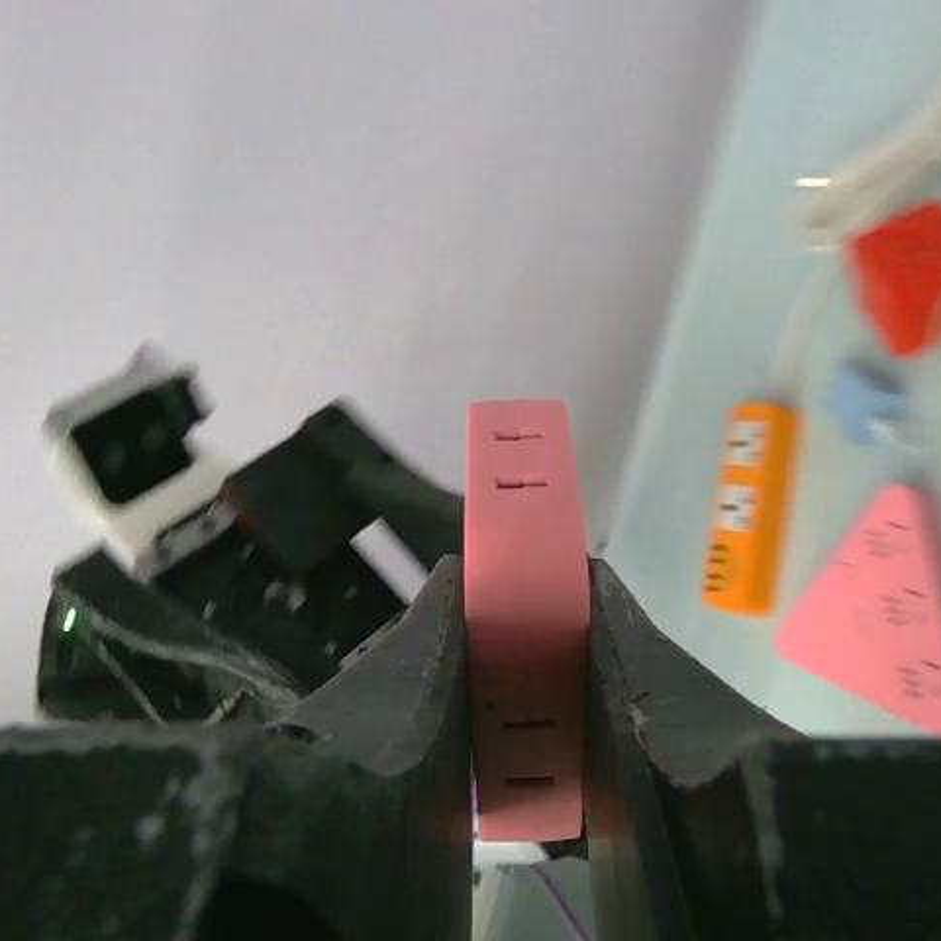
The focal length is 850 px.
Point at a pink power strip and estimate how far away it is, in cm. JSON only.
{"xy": [526, 528], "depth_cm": 12.3}
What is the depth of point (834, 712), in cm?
56.4
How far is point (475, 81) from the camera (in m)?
0.76
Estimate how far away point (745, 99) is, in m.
0.75
